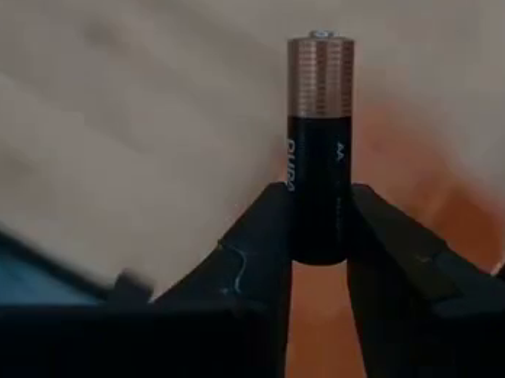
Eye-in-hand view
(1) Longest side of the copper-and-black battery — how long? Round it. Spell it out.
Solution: Five centimetres.
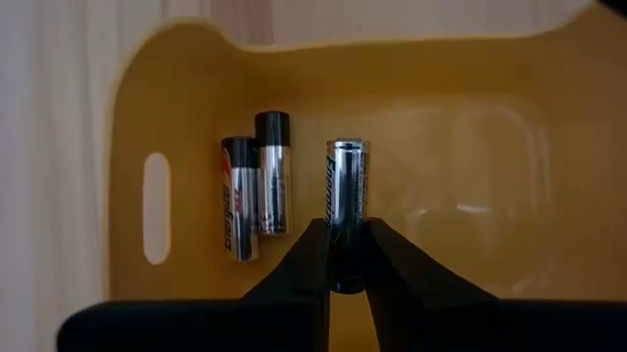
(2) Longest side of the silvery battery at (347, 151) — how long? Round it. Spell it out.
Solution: Three centimetres.
